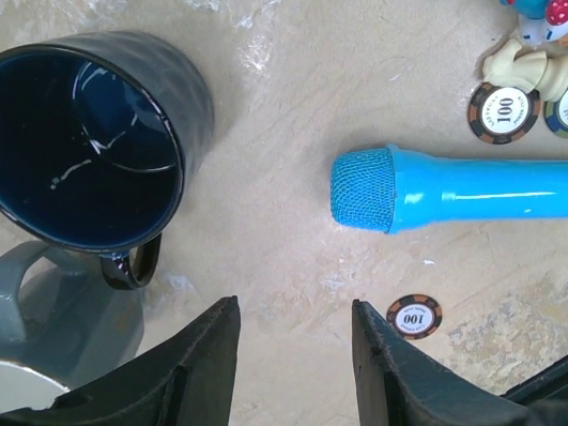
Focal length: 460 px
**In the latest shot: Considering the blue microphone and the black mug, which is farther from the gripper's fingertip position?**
black mug

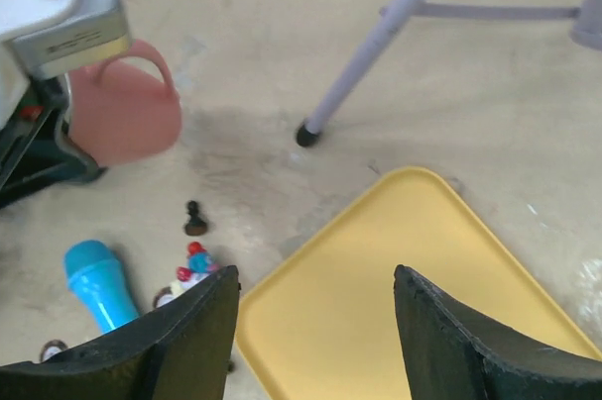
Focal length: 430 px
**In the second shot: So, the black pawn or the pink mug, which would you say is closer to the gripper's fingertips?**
pink mug

